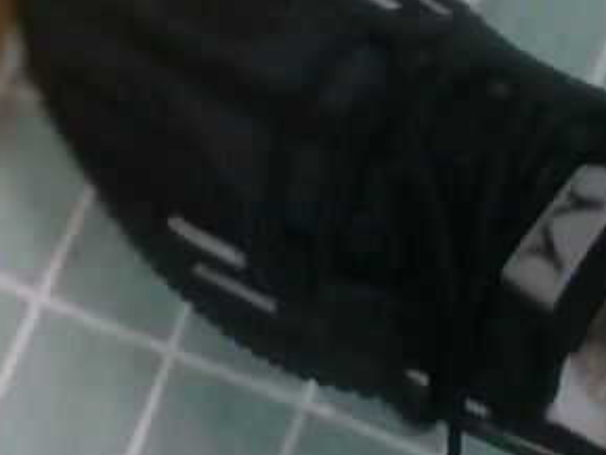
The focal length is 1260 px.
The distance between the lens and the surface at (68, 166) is 0.35 m.
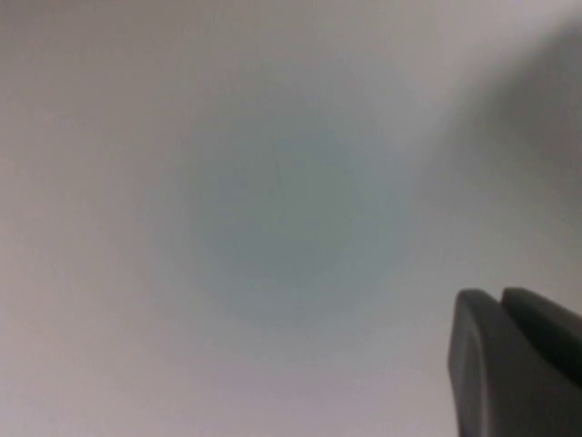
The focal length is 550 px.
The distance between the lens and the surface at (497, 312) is 0.10 m.
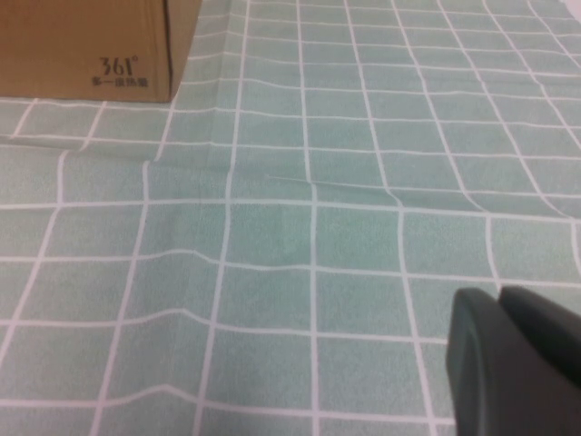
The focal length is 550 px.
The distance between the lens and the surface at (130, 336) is 0.25 m.
